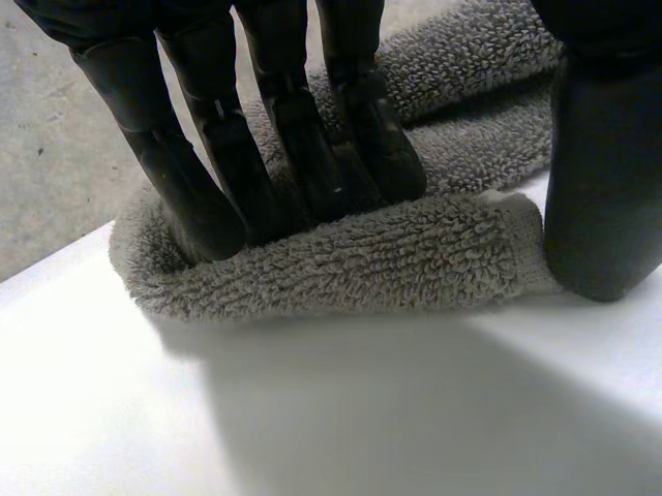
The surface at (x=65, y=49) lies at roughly 42 cm from the camera.
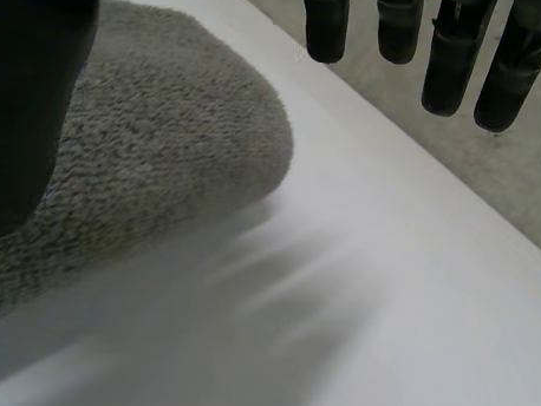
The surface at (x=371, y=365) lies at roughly 24 cm from the camera.
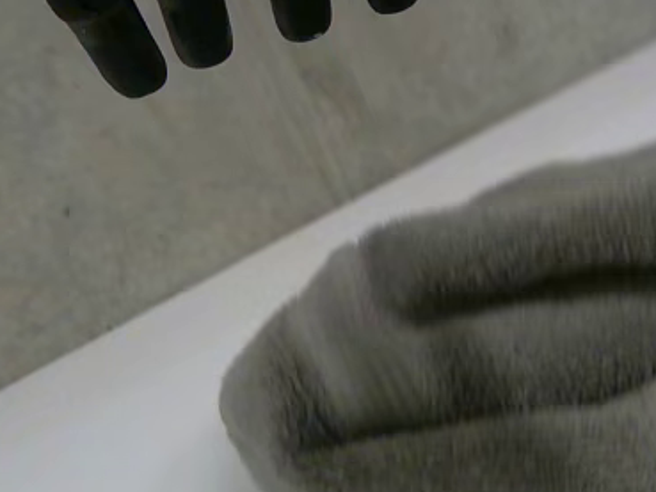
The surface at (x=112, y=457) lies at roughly 34 cm from the camera.
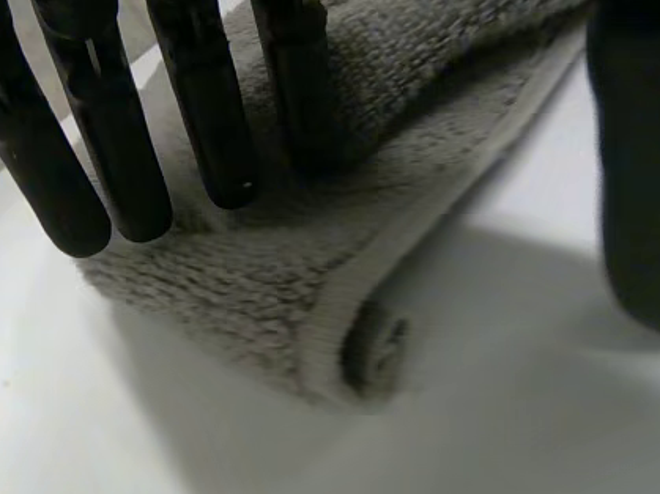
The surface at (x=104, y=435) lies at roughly 15 cm from the camera.
